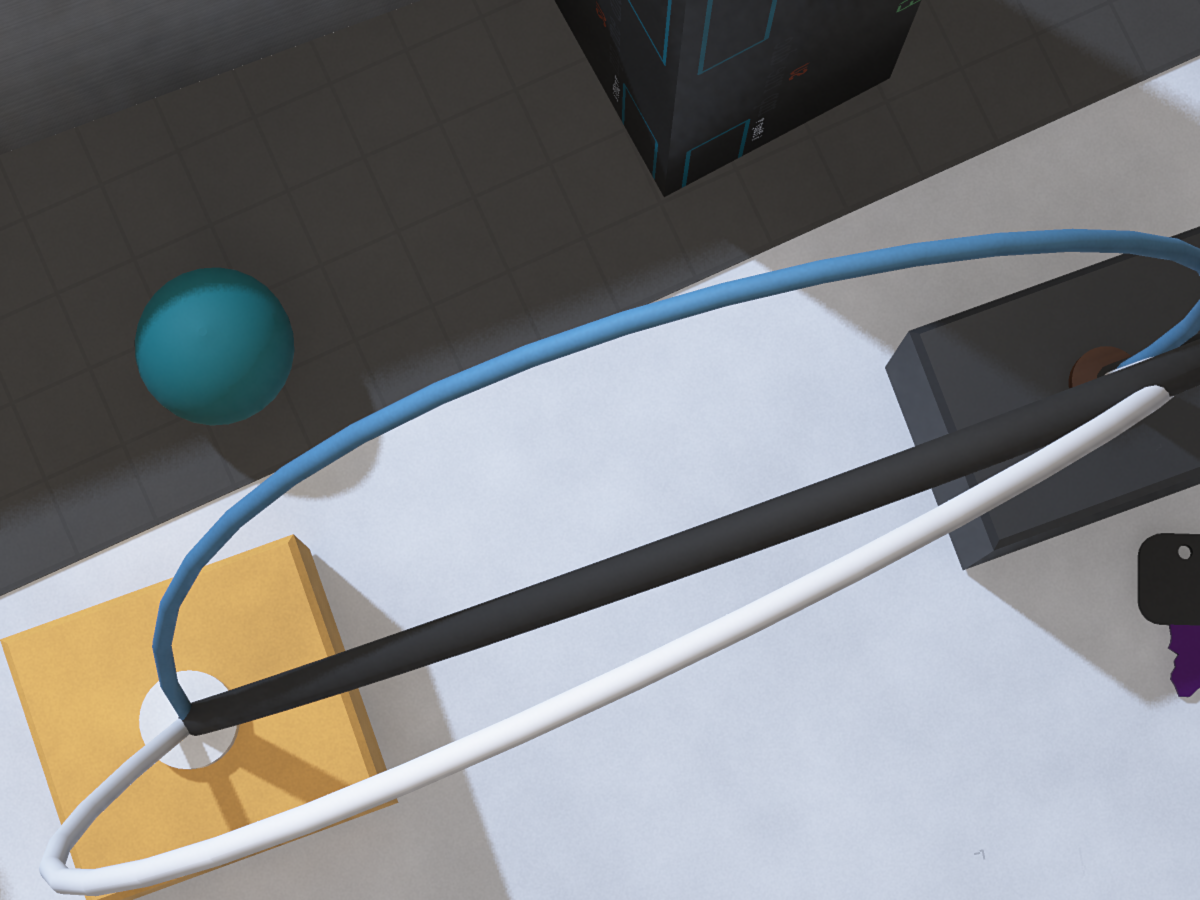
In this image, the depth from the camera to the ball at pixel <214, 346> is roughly 67.2 cm.
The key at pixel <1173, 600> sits 70.3 cm from the camera.
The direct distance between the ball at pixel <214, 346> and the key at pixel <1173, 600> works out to 27.0 cm.
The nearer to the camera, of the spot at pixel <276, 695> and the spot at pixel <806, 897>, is the spot at pixel <276, 695>.
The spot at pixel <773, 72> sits 64.6 cm from the camera.
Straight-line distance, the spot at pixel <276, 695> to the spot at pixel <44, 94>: 19.7 cm.
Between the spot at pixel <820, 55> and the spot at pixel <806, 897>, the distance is 22.6 cm.
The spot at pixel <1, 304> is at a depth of 71.6 cm.
